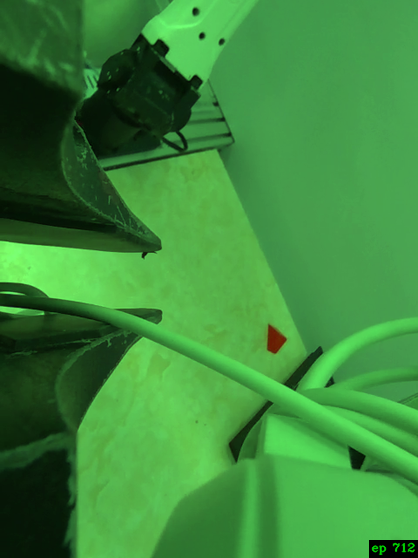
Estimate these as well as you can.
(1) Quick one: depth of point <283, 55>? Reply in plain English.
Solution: It's about 62.0 centimeters away.
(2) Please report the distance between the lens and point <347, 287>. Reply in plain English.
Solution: Point <347, 287> sits about 69.0 centimeters away.
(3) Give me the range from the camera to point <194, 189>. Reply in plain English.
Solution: Maybe 59.9 centimeters.
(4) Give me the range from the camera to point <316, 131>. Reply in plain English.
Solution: I'd say 63.0 centimeters.
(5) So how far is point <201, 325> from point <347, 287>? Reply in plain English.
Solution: Looks like 31.2 centimeters.
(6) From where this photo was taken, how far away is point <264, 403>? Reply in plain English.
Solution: It's about 58.1 centimeters away.
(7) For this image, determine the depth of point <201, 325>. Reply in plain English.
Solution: Estimated at 53.0 centimeters.
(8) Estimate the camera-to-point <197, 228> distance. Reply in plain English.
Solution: The camera is 57.9 centimeters from point <197, 228>.
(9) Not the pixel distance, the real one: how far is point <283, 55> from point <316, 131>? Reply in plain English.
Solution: roughly 13.1 centimeters
